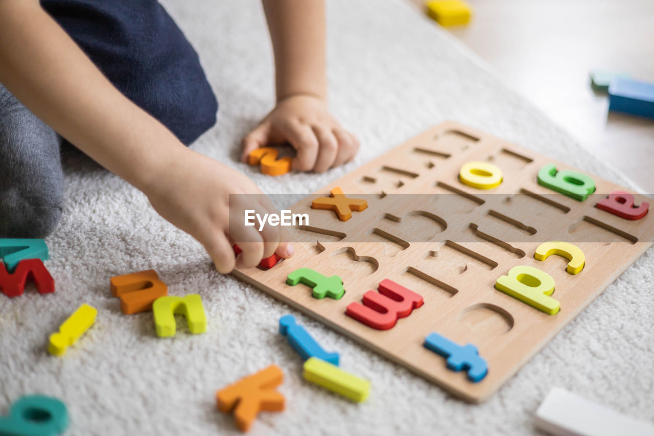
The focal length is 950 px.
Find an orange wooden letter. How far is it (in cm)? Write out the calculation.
Position in the image: (252, 396)
Endpoints: (221, 411), (283, 378)
Size in the image = sqrt((283 - 221)**2 + (411 - 378)**2) = 70 px
Real size ~ 3.9 cm
Depth = focal length * real size / size in the image = 950 * 3.9 / 70 = 52.9 cm
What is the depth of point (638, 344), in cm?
58.6
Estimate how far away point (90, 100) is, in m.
0.587
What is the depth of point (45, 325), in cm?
58.1
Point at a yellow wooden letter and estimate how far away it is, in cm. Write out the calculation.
Position in the image: (336, 379)
Endpoints: (304, 365), (368, 394)
Size in the image = sqrt((368 - 304)**2 + (394 - 365)**2) = 70 px
Real size ~ 4.0 cm
Depth = focal length * real size / size in the image = 950 * 4.0 / 70 = 54.3 cm
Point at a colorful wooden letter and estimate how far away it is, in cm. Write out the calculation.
Position in the image: (384, 305)
Endpoints: (348, 315), (420, 295)
Size in the image = sqrt((420 - 348)**2 + (315 - 295)**2) = 75 px
Real size ~ 4.7 cm
Depth = focal length * real size / size in the image = 950 * 4.7 / 75 = 59.5 cm
